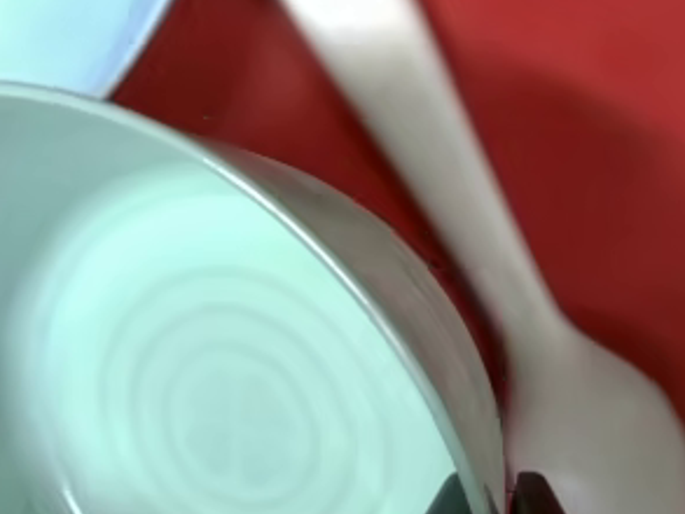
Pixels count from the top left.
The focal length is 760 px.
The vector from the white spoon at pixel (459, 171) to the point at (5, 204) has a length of 7.7 centimeters.
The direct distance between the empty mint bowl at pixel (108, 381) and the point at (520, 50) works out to 10.0 centimeters.
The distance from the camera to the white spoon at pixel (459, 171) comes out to 14.2 centimeters.
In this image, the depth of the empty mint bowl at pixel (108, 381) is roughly 15.6 centimeters.
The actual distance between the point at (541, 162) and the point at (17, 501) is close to 11.7 centimeters.
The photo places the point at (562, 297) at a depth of 14.7 centimeters.
